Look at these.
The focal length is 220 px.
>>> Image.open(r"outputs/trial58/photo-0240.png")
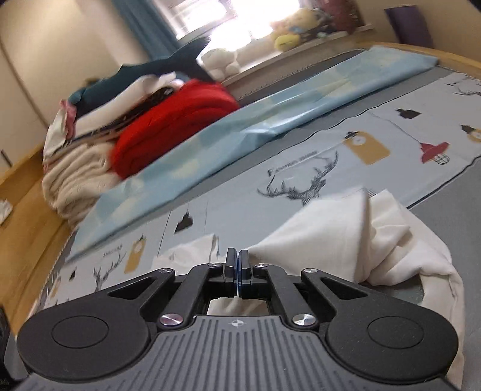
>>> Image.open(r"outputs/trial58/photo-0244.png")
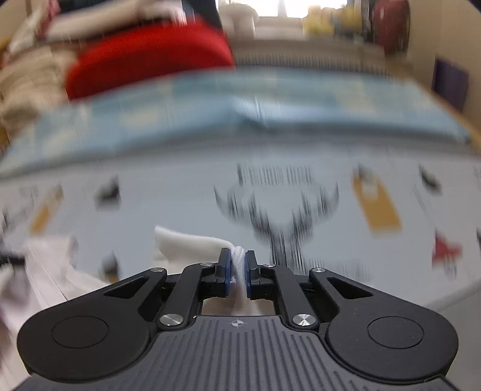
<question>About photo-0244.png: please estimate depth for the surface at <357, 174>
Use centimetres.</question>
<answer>34.9 centimetres</answer>
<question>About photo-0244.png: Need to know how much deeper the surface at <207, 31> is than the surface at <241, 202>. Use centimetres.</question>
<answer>24.8 centimetres</answer>
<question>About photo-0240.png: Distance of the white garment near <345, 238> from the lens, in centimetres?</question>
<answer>16.8 centimetres</answer>
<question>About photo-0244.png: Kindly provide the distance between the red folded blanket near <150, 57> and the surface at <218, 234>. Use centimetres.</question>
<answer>54.6 centimetres</answer>
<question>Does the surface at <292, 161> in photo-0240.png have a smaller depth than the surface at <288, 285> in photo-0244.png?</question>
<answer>no</answer>
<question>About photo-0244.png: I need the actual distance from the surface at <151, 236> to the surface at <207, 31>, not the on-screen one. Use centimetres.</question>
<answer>66.3 centimetres</answer>
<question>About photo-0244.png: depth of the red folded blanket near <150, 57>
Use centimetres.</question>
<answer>50.8 centimetres</answer>
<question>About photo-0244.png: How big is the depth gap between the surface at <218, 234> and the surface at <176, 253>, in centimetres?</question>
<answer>11.7 centimetres</answer>
